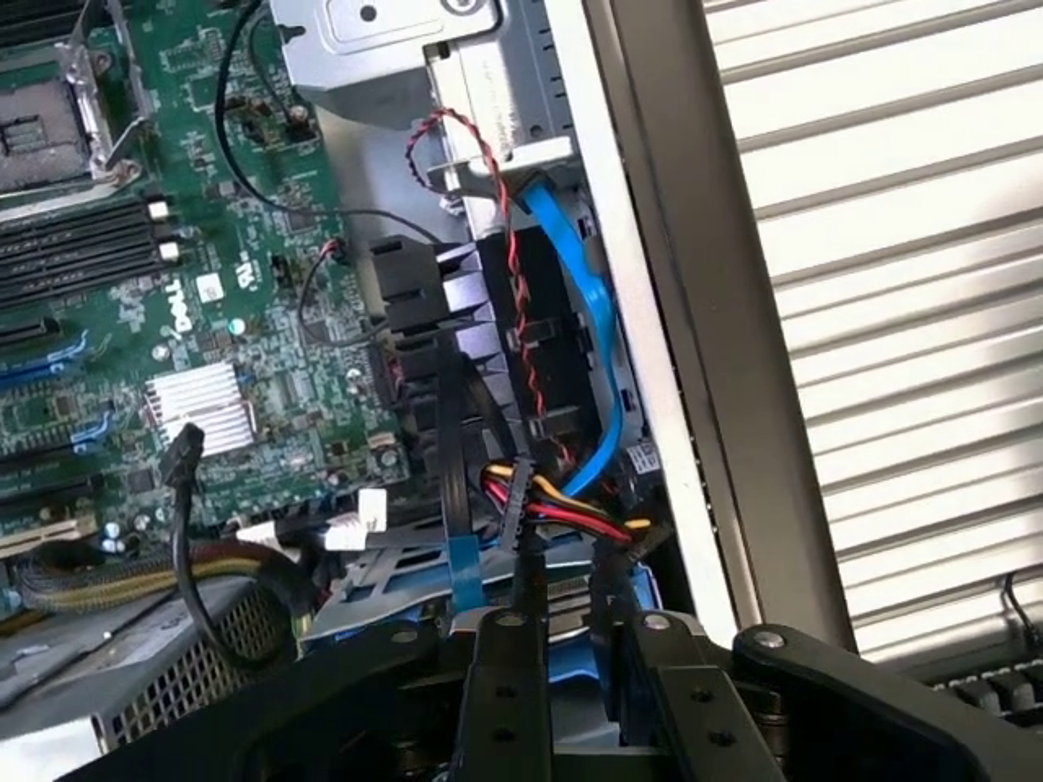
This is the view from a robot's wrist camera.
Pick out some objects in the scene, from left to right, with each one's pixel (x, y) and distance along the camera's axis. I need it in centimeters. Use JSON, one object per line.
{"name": "multicolored wire bundle", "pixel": [56, 575], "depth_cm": 25.3}
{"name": "metal power supply", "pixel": [75, 689], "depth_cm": 21.6}
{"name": "green motherboard", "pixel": [150, 307], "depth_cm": 33.0}
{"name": "black power connector cable", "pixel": [180, 463], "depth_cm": 27.2}
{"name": "silver heat sink", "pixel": [211, 398], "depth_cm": 32.5}
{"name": "blue flat cable", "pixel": [538, 197], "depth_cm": 20.8}

